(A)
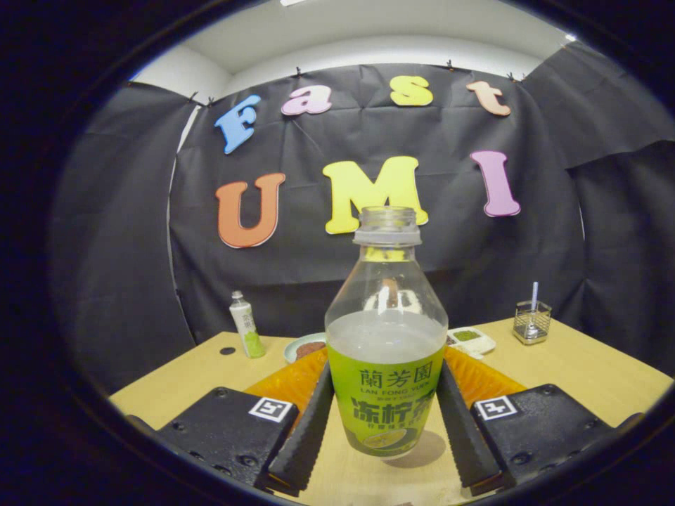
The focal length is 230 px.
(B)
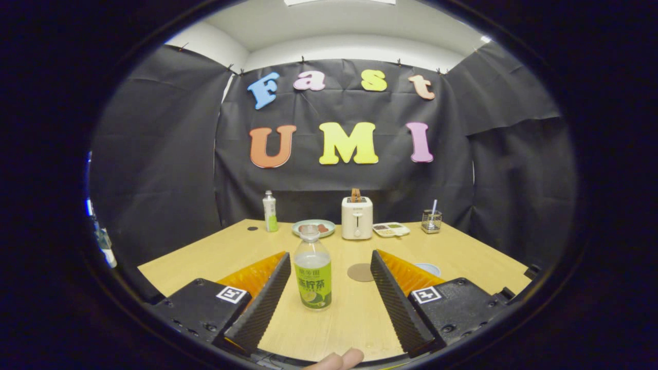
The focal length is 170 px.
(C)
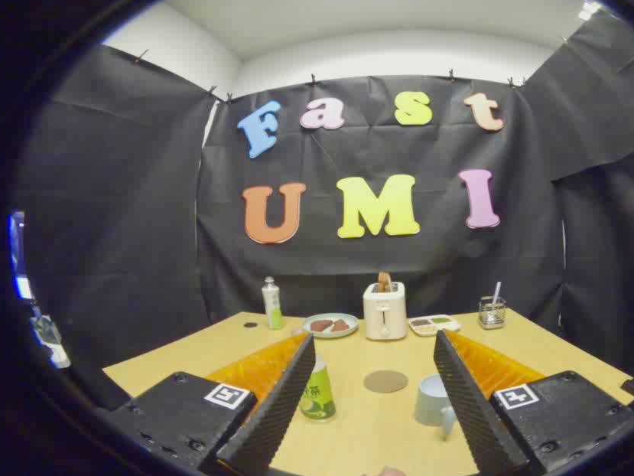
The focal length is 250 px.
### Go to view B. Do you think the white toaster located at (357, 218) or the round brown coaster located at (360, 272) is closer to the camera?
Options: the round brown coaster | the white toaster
the round brown coaster

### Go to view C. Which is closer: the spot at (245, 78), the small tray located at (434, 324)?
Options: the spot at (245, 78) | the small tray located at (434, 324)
the small tray located at (434, 324)

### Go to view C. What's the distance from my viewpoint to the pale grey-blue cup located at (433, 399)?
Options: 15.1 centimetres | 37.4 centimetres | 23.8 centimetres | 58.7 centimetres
23.8 centimetres

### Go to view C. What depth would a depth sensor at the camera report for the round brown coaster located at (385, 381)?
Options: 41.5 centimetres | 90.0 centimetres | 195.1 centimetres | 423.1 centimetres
41.5 centimetres

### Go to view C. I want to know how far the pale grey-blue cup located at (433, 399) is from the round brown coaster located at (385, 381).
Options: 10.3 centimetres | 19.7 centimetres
19.7 centimetres

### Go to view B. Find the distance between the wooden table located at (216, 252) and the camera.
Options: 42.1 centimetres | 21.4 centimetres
42.1 centimetres

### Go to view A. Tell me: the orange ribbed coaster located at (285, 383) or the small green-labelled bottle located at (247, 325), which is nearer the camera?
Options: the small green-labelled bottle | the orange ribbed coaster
the orange ribbed coaster

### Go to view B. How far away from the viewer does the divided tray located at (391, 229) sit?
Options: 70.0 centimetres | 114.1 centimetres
70.0 centimetres

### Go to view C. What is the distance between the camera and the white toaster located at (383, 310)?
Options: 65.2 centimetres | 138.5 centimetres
65.2 centimetres

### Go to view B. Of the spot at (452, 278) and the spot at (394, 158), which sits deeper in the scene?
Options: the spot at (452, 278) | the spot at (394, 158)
the spot at (394, 158)

